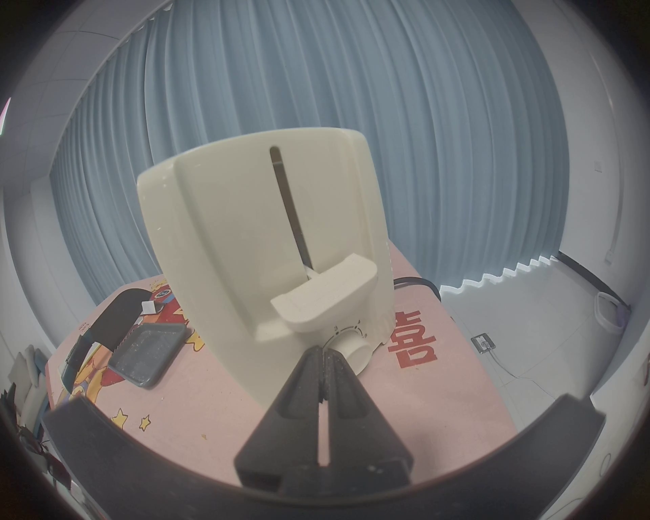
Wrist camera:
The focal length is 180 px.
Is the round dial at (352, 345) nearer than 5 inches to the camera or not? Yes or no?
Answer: yes
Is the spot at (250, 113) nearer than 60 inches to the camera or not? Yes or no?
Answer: yes
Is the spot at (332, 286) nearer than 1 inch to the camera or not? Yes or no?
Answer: no
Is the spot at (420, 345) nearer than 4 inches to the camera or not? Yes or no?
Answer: no
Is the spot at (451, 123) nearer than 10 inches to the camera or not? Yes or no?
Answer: no
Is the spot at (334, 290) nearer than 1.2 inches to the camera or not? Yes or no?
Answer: no
